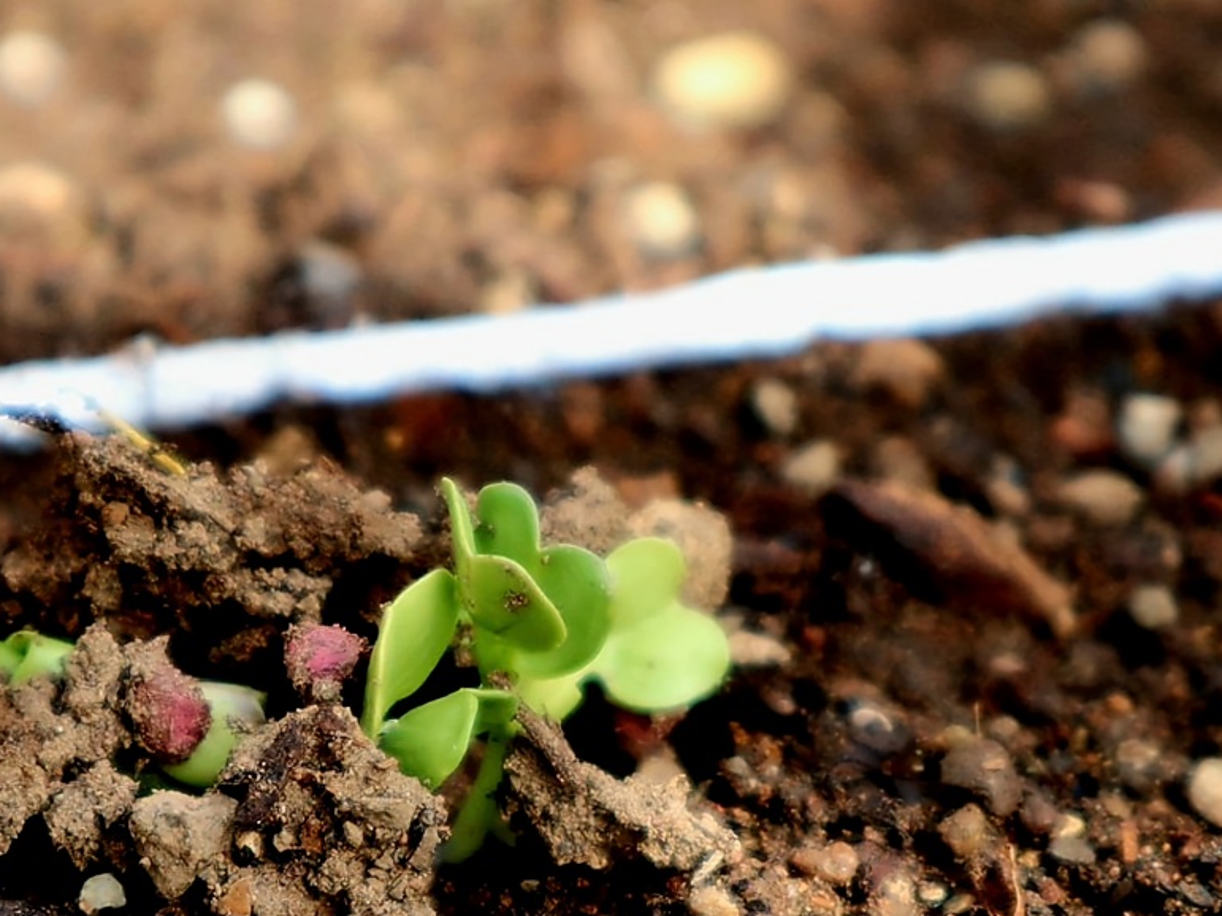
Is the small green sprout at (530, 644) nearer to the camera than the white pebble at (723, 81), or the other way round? small green sprout
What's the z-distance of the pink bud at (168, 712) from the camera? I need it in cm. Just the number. 10.7
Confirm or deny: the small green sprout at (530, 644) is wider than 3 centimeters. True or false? False
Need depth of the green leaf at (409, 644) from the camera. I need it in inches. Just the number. 4.2
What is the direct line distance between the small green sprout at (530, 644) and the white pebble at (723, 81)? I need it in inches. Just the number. 3.4
